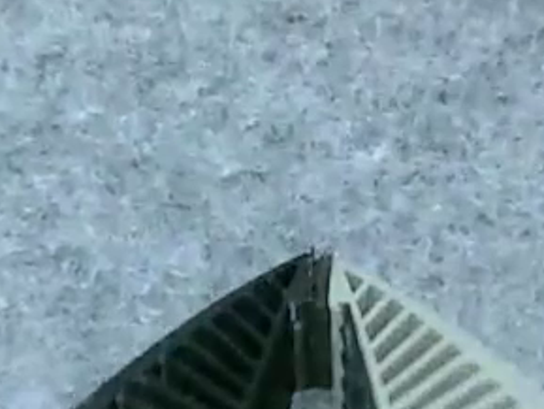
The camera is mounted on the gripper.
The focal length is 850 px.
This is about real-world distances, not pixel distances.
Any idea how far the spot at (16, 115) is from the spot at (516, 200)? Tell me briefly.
Looks like 7.0 centimetres.
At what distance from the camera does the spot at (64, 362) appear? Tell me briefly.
Somewhere near 12.7 centimetres.
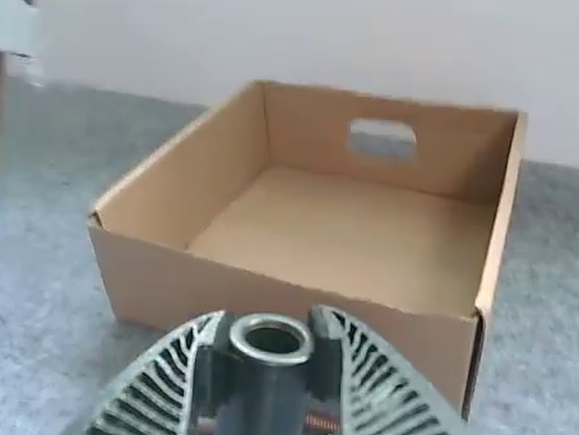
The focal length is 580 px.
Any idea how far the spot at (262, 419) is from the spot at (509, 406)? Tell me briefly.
Looks like 18.3 centimetres.
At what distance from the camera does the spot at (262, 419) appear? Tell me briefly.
Somewhere near 11.1 centimetres.
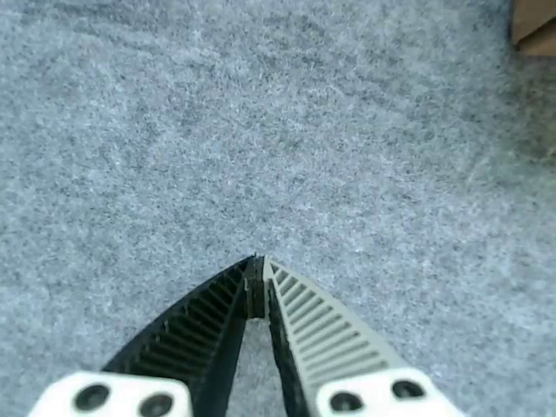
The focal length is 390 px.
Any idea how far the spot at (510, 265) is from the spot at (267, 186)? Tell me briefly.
Looks like 8.0 centimetres.
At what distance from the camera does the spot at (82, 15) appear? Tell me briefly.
Somewhere near 12.2 centimetres.
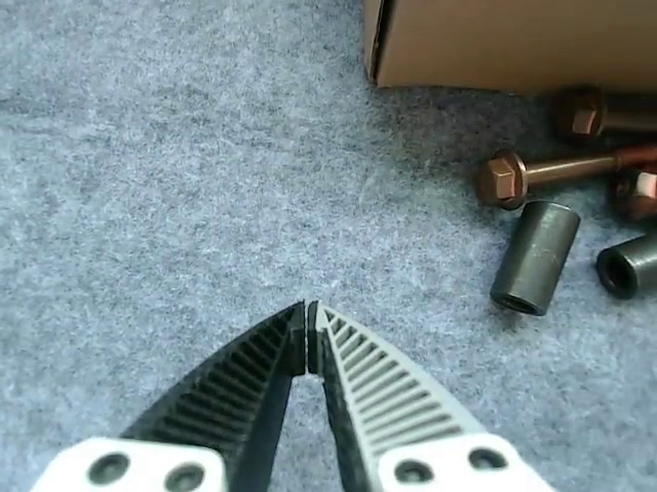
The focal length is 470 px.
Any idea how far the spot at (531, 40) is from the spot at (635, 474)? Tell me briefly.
Looks like 13.4 centimetres.
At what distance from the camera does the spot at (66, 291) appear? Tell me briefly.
Somewhere near 14.4 centimetres.
